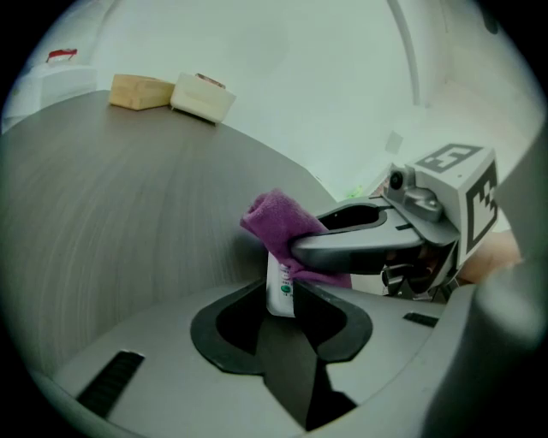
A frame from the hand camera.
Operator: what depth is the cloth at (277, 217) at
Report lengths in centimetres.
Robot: ~9.7 centimetres.
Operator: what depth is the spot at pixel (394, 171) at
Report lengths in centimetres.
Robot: ~9.8 centimetres.
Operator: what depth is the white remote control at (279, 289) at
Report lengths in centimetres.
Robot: ~11.0 centimetres.
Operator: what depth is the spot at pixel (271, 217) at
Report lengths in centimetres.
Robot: ~9.6 centimetres.
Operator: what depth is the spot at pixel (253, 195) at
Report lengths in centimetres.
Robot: ~21.8 centimetres.
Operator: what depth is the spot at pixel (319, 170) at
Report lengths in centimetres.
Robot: ~98.5 centimetres.
